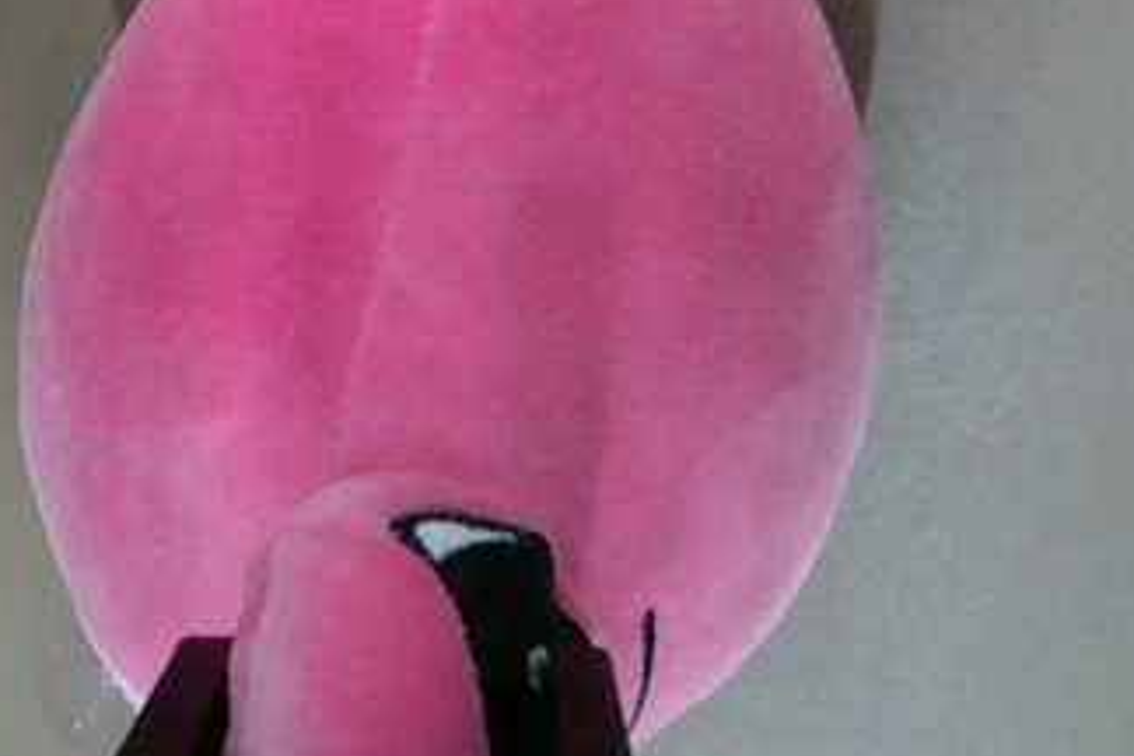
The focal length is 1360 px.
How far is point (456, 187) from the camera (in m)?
0.171
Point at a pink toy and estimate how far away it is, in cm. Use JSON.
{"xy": [449, 271], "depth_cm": 16.8}
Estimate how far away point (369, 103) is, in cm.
17.6
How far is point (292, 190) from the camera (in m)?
0.174
